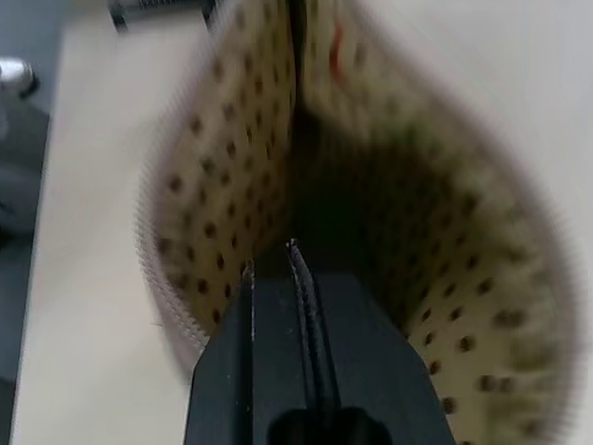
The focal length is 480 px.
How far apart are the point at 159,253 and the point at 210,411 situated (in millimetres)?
35

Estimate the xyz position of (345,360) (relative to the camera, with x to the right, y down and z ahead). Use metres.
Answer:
(0.006, 0.018, 0.062)

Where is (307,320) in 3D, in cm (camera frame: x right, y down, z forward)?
(0.1, 1.4, 6.7)

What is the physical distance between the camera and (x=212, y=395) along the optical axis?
0.060 meters

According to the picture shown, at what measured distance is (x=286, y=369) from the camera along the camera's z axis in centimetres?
6.1

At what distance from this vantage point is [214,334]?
0.069 m

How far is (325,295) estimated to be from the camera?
0.070m

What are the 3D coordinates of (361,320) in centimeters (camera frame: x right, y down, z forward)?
(0.9, 1.4, 6.7)

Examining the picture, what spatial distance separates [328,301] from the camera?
0.070 metres

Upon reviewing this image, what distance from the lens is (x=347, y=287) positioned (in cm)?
7.2

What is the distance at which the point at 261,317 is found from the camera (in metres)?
0.067

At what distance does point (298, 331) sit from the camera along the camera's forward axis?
6.6 cm

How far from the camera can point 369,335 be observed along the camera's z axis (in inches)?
2.58
